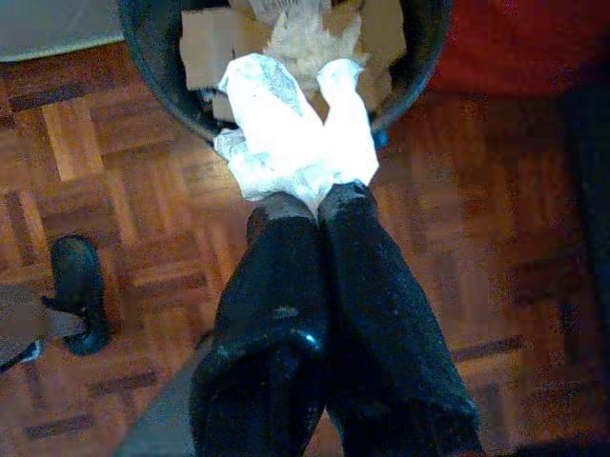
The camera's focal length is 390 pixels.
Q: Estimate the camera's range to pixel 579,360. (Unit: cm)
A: Approx. 67.1 centimeters.
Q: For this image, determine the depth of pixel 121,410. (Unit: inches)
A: Approx. 26.4 inches.
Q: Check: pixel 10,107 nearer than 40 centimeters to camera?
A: No.
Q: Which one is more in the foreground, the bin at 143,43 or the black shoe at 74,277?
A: The bin.
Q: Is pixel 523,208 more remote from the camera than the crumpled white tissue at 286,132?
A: Yes.
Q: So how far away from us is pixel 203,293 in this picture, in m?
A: Approx. 0.646 meters.
